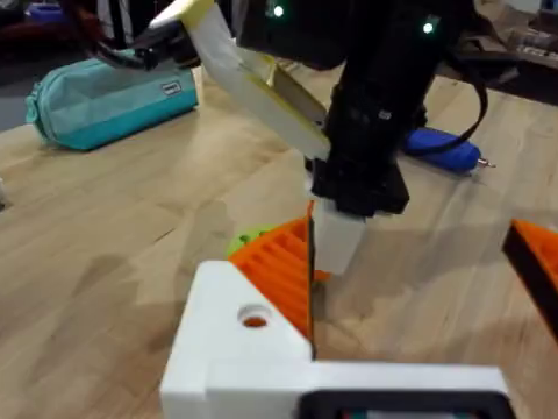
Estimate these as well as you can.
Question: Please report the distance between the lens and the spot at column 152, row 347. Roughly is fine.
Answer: 13in or so.

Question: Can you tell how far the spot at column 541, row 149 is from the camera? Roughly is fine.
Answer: Estimated at 26in.

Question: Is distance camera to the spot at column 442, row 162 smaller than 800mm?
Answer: Yes

